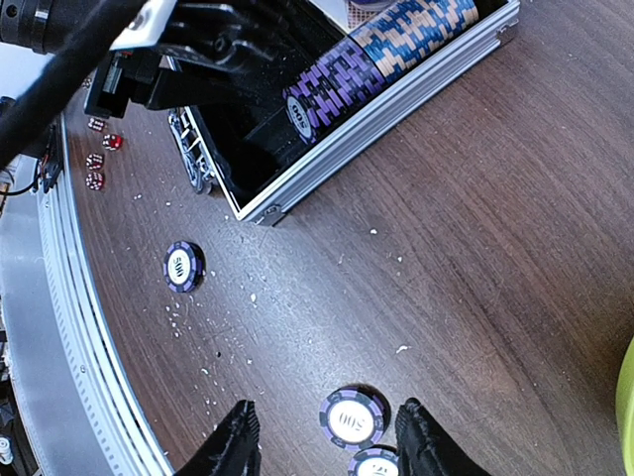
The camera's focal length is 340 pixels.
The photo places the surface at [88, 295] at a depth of 13 inches.
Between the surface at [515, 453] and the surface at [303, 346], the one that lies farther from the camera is the surface at [303, 346].
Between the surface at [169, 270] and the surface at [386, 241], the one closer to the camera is the surface at [386, 241].
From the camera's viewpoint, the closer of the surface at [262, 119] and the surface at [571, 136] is the surface at [571, 136].
